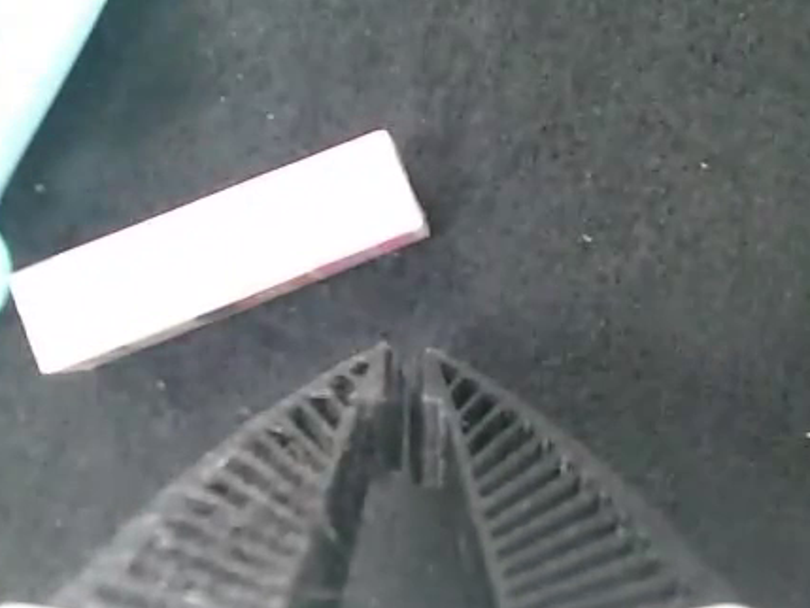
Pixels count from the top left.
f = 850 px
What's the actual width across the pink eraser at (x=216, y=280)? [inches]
0.8in.
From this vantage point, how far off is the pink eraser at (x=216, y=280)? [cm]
15.6cm.
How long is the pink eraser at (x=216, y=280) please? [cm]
7.5cm.
